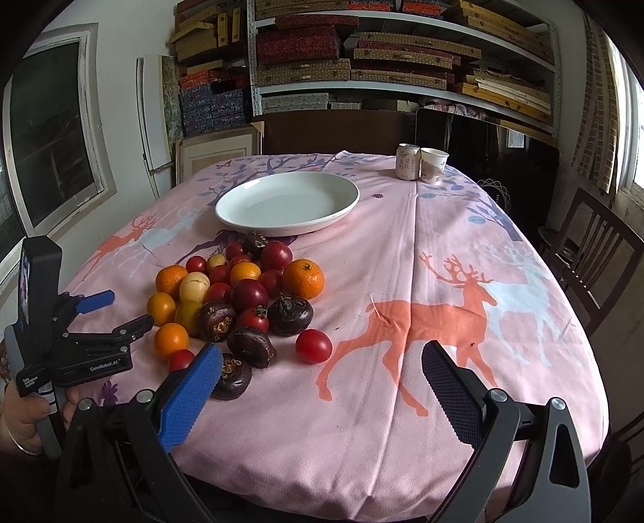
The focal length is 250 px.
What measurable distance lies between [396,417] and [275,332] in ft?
0.443

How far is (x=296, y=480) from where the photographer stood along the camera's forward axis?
11.8cm

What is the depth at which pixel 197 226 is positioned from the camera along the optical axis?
0.419 m

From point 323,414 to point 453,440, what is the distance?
10.3 cm

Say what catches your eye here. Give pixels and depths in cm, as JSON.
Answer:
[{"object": "can", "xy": [407, 161], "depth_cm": 55.0}, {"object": "pink deer tablecloth", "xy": [443, 250], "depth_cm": 33.2}, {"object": "paper cup", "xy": [434, 165], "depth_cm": 52.4}, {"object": "empty white plate", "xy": [287, 203], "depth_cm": 46.1}]

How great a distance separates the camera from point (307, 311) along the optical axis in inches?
9.24

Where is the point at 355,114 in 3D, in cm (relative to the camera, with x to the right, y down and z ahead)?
(17.3, -87.8, 114.6)

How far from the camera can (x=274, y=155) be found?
2.644 ft

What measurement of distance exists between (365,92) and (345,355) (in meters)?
1.499

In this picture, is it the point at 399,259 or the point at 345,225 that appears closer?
the point at 399,259

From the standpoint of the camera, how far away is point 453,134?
1014 mm

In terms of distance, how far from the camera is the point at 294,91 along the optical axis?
1169 millimetres

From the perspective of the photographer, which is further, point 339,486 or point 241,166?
point 241,166

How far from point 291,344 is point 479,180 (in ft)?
4.557

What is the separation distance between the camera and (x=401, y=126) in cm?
112.5

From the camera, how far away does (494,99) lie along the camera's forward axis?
33.55 inches

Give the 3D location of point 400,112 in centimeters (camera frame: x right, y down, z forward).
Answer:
(41.2, -87.3, 108.8)

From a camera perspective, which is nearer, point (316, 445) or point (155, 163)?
point (316, 445)
